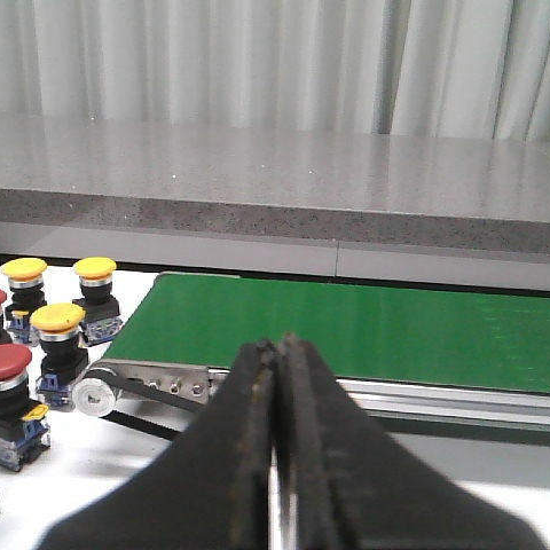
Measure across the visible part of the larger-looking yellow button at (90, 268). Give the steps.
Physical size ≈ 3.7 cm
Edges: (73, 268), (115, 268)
Size in pixels = 115 - 73 = 42 px
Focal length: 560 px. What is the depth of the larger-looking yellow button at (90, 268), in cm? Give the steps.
Distance from the camera = focal length × physical size / size in pixels = 560 × 3.7 / 42 = 49.3 cm
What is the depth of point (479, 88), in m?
1.17
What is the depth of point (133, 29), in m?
1.16
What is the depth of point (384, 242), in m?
0.65
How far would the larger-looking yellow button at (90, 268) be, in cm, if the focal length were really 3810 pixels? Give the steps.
Distance from the camera = focal length × physical size / size in pixels = 3810 × 3.7 / 42 = 335.6 cm
